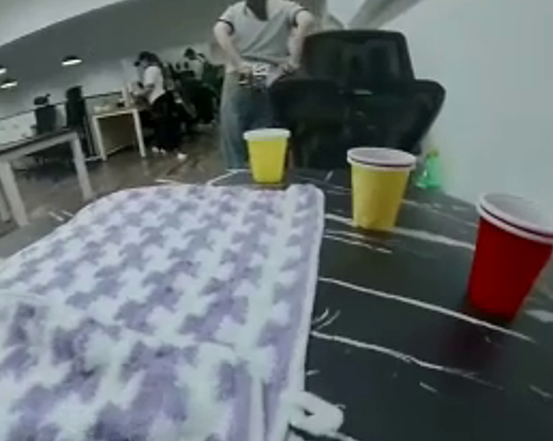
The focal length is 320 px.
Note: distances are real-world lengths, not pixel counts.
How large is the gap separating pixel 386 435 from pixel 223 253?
214mm

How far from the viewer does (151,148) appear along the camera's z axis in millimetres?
4639

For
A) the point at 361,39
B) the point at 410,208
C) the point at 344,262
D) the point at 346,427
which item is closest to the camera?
the point at 346,427

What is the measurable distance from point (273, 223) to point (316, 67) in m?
0.774

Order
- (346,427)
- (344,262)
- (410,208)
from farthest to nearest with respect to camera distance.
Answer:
(410,208) > (344,262) > (346,427)

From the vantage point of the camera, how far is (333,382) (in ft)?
0.627

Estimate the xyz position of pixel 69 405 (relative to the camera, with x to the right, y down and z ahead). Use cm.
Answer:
(-11.4, 10.6, 13.7)

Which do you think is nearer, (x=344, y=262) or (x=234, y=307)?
(x=234, y=307)

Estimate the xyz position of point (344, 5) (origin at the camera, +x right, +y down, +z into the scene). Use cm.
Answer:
(79.3, -220.5, 323.4)

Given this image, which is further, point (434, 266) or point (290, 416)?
point (434, 266)

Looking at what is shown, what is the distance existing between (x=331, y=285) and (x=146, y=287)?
163 millimetres

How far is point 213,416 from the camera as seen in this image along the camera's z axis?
0.149 m

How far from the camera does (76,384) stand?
0.152 metres

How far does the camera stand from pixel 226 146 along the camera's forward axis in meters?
1.942

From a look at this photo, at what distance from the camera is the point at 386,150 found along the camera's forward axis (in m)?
0.414

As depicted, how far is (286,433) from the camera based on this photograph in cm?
15.2

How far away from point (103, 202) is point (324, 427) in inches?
18.21

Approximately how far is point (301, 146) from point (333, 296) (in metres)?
0.972

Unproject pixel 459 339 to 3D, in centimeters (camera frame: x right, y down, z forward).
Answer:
(14.3, 8.3, 23.4)

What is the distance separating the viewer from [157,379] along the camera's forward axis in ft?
0.545

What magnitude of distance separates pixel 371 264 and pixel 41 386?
12.02 inches

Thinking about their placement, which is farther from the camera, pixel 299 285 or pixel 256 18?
pixel 256 18

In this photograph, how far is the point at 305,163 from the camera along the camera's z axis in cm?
124.6
